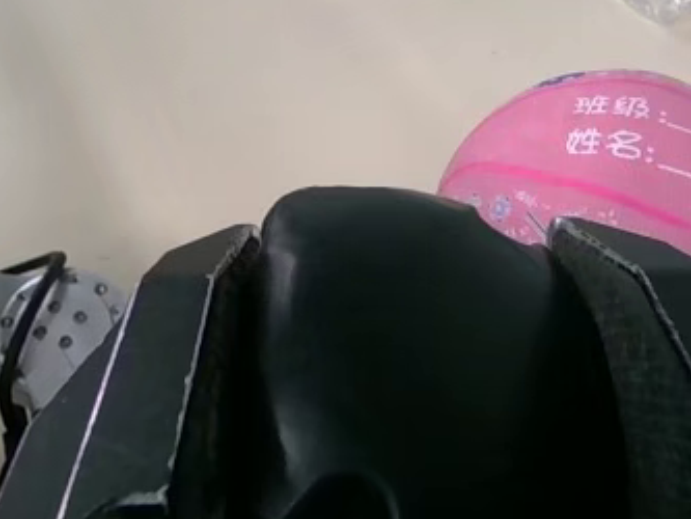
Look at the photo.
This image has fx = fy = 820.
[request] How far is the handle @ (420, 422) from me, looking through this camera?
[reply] 7.4 centimetres
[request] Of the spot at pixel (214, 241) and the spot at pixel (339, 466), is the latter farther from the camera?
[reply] No
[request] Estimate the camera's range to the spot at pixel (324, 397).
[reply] 7.3 centimetres
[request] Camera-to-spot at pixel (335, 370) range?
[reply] 7.5 centimetres
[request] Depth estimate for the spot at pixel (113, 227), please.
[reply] 51.2 centimetres
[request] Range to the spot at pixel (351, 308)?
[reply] 8.0 centimetres
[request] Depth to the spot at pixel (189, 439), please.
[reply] 6.5 centimetres
